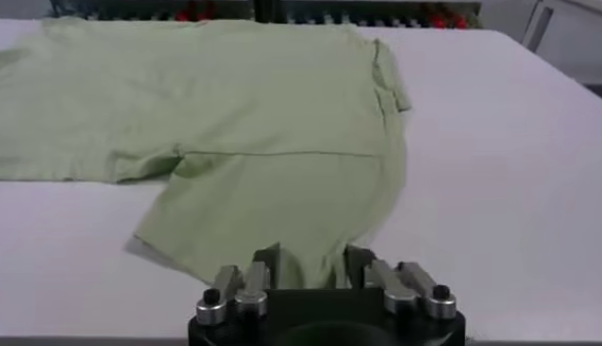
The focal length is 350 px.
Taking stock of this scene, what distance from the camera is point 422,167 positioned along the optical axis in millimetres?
373

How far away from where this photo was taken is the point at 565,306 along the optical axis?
0.252m

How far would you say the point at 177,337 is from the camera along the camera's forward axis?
23.4 cm

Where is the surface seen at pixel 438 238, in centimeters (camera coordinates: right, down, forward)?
(11.8, 5.7, 29.7)

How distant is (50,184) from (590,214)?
0.521 meters

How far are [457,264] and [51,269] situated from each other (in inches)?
12.54

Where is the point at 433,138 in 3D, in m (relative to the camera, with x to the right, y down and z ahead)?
(0.158, -0.041, 0.413)

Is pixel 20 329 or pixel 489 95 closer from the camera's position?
pixel 20 329

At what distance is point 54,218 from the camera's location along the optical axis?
30.6 cm

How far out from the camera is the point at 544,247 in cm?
29.5

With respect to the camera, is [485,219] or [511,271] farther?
[485,219]

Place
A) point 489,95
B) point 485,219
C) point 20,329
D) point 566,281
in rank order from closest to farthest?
point 20,329
point 566,281
point 485,219
point 489,95

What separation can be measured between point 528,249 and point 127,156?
0.396 metres

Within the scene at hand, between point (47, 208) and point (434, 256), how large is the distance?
34.1 cm

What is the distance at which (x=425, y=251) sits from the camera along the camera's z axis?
0.940 feet

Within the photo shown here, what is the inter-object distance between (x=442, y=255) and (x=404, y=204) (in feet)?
0.204

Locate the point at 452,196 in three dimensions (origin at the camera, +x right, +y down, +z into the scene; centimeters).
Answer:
(14.9, 2.3, 33.9)

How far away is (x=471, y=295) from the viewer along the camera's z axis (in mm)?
256

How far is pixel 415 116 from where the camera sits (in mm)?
448

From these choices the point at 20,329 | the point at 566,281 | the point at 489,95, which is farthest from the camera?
the point at 489,95

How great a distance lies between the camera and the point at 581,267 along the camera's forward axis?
28.0cm

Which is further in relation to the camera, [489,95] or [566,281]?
[489,95]

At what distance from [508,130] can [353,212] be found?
0.856 ft
